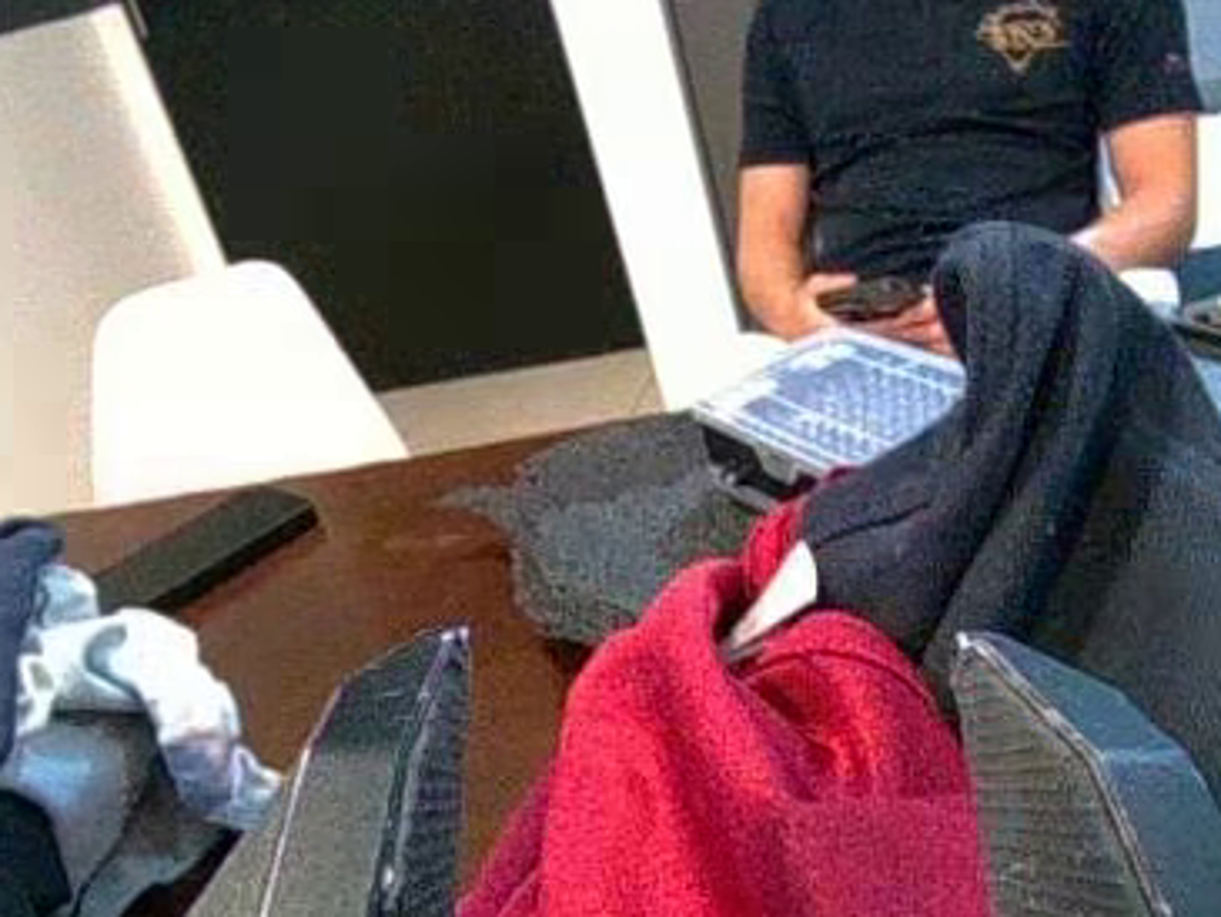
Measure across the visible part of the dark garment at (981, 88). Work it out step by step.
True span ≈ 42.5 cm
Edge pixels: (743, 139), (1185, 45)
Apparent span = √((1185 − 743)² + (139 − 45)²) = 452 px
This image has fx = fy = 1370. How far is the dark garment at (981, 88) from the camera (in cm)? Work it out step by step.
Distance = focal length × true span / apparent span = 1370 × 42.5 / 452 = 128.8 cm
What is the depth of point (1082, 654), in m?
0.209
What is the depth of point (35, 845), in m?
0.422
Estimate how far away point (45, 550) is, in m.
0.523
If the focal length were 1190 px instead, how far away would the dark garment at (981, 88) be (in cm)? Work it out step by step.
Distance = focal length × true span / apparent span = 1190 × 42.5 / 452 = 111.9 cm
